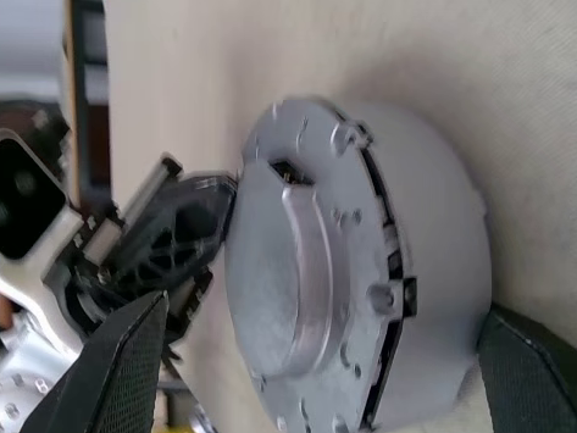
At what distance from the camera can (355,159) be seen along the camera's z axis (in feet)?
0.295

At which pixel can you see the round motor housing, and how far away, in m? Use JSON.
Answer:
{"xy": [434, 248], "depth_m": 0.086}

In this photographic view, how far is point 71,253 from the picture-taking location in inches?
6.62

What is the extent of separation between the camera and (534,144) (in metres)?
0.099

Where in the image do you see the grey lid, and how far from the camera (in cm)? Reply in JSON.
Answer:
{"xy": [293, 275], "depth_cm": 10.0}

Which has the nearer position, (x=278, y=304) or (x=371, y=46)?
(x=278, y=304)

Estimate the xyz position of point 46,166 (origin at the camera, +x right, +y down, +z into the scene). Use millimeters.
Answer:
(-99, -21, 190)

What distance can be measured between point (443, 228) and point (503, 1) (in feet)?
0.164

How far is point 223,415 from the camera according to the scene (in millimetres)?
284

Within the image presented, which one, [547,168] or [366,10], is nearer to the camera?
[547,168]

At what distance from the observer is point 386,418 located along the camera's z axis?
3.66 inches

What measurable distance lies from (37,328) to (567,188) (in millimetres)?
199

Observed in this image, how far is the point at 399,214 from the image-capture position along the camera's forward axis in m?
0.084

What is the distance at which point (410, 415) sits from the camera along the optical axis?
96 millimetres

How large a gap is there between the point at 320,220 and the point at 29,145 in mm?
146

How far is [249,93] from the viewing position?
22.5cm

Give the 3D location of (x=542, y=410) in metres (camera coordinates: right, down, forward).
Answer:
(0.039, 0.030, 0.075)

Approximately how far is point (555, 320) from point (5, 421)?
0.747 ft

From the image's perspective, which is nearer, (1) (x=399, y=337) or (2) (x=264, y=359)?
(1) (x=399, y=337)
